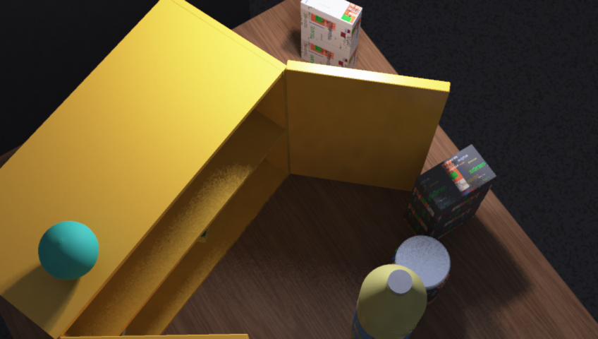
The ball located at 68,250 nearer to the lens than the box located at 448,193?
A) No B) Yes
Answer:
B
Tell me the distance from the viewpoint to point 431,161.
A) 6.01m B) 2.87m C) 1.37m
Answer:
C
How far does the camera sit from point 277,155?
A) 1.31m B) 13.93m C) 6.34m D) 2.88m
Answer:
A
